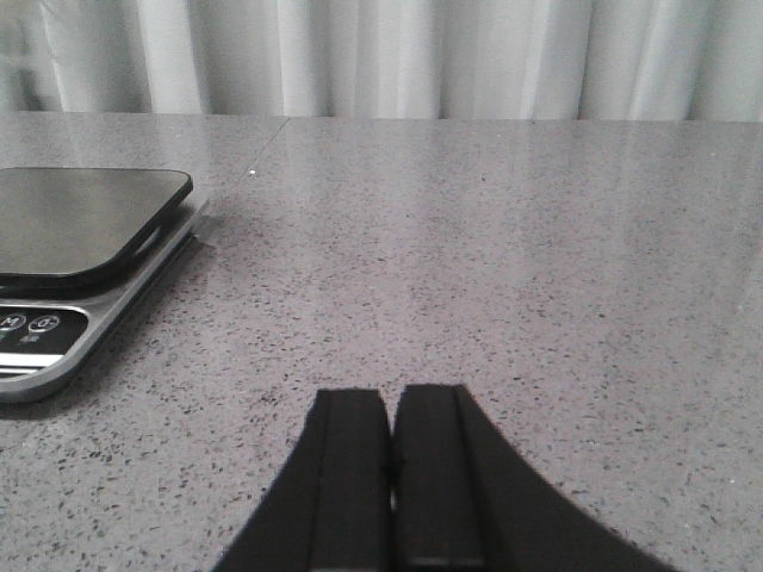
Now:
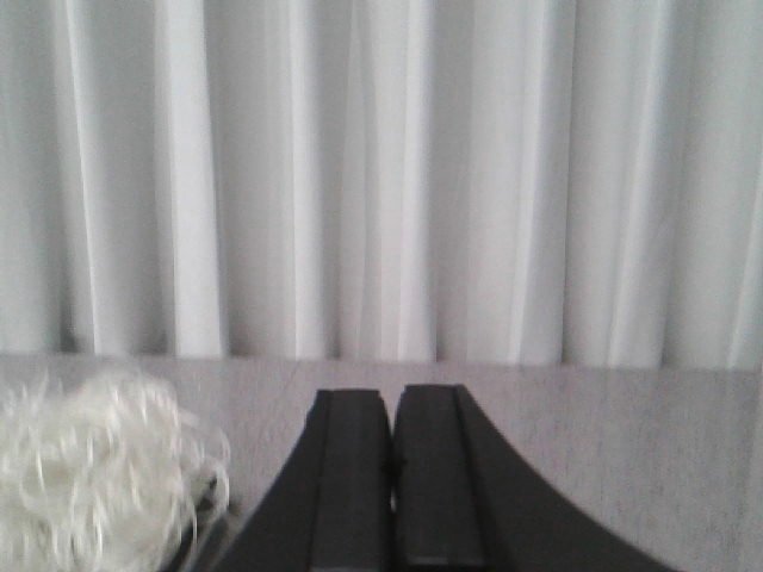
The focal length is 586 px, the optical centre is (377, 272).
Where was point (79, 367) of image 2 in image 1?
[45, 121]
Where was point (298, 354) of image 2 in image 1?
[287, 112]
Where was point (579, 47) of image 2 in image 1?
out of view
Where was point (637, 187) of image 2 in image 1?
out of view
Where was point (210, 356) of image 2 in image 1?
[189, 114]
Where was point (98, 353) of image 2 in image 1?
[66, 110]
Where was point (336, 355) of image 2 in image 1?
[329, 113]
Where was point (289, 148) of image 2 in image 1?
out of view
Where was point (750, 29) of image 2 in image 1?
out of view
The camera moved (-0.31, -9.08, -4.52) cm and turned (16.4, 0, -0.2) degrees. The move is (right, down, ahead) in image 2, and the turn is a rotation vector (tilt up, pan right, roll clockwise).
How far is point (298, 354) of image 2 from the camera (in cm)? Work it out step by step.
In image 1: (287, 112)
Lens distortion: small
Corrected for the turn = (287, 112) rotated by (-16.4, 0, 0.2) degrees = (290, 283)
Parallax in y = 283 - 354 = -71 px
Pixels from centre = 283 - 272 = 11 px
Depth = (focal length * move down - pixels from centre * move ahead) / parallax = (586 * (-9.08) - 11 * (-4.52)) / (-71) = (-5320.88 - (-49.72)) / (-71) = -5271.16 / (-71) = 74.2 cm
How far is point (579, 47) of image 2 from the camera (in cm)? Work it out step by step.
In image 1: out of view, so can't triangulate
Depth by eye ~ 66.1 cm
